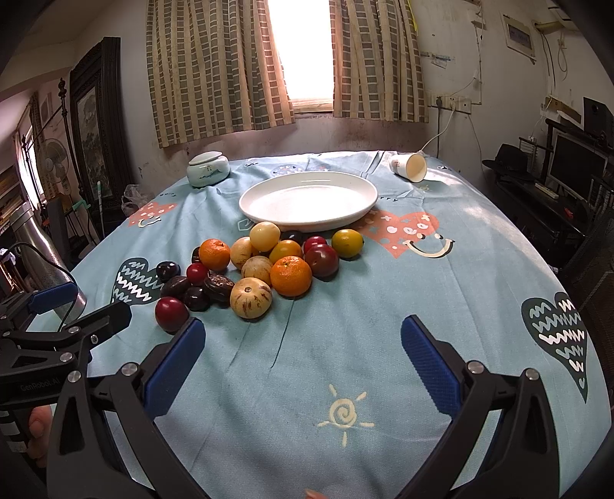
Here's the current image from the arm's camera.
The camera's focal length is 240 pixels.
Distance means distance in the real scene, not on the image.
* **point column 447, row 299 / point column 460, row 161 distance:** 122.9 cm.
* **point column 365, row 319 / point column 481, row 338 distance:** 12.7 cm.
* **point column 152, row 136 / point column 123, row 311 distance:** 165.7 cm.
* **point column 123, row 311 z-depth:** 11.4 cm.
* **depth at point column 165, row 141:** 117.9 cm.
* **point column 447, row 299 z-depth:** 22.6 cm.
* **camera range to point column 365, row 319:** 22.6 cm.
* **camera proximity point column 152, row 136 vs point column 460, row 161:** Point column 460, row 161.
